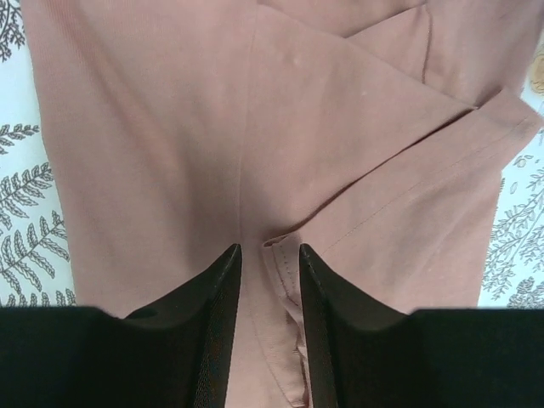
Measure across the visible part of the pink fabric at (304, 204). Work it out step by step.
Actual span ≈ 21.5 cm
Opposite edges: (62, 204), (495, 204)
Apparent span = 495 - 62 = 433 px
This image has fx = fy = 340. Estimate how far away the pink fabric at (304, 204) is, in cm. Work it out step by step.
Depth = focal length × actual span / apparent span = 340 × 21.5 / 433 = 16.9 cm
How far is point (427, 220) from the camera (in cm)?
17.7
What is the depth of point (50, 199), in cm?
13.8
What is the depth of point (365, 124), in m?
0.161
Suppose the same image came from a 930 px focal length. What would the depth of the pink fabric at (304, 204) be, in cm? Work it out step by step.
Depth = focal length × actual span / apparent span = 930 × 21.5 / 433 = 46.2 cm
